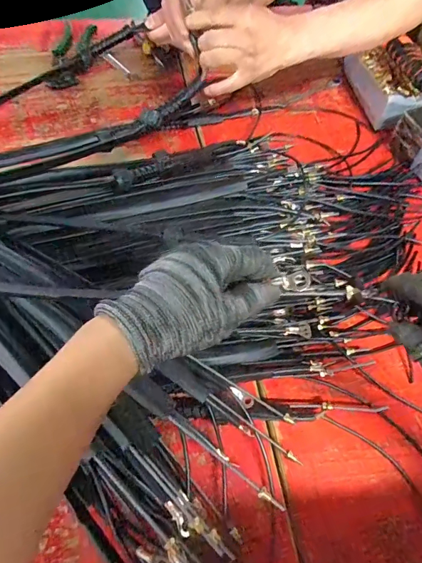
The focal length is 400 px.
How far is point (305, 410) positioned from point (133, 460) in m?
0.198

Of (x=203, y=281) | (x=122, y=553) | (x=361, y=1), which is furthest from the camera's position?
(x=361, y=1)

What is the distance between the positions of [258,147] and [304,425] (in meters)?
0.444

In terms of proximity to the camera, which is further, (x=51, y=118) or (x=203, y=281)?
(x=51, y=118)

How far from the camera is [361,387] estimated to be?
0.481 meters

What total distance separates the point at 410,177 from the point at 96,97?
58.4cm

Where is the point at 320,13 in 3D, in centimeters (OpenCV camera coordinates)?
(14.6, -35.9, 53.3)

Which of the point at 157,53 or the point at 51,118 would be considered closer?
the point at 51,118

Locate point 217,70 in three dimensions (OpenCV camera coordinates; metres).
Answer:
(0.008, -0.279, 0.528)

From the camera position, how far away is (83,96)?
0.757 meters

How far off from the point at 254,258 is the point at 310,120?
1.824 ft

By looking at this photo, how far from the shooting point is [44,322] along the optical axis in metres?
0.409

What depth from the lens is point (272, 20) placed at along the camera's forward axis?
0.501m

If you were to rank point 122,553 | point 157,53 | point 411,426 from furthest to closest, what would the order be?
point 157,53, point 411,426, point 122,553

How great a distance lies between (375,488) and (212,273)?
33.7 centimetres

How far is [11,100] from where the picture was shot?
759 millimetres

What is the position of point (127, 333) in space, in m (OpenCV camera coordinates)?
(-0.047, 0.029, 0.226)

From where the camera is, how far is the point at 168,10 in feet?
1.792

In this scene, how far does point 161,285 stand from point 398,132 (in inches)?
23.53

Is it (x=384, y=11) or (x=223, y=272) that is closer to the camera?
(x=223, y=272)

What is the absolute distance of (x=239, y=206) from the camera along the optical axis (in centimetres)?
53.6

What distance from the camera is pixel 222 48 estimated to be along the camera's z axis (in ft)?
1.676

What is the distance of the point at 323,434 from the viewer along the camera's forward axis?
454mm
